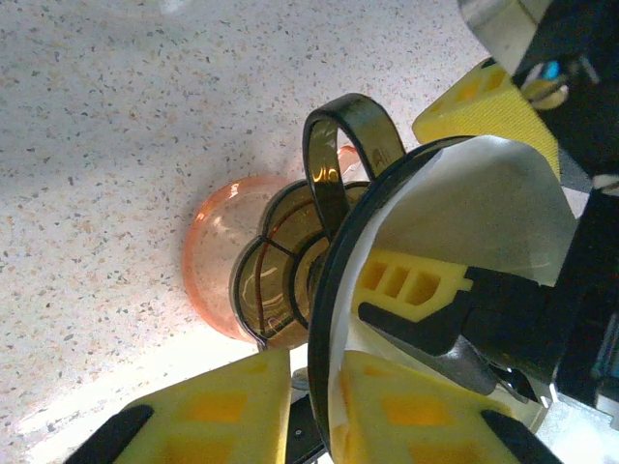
(1) If this photo were flipped top to bottom, which half would the white paper filter near (474,207) appear in, right or left?
Solution: Right
(2) If you faced the camera, which of your ears, left or right, would be farther from the white paper filter near (474,207)?
Solution: Right
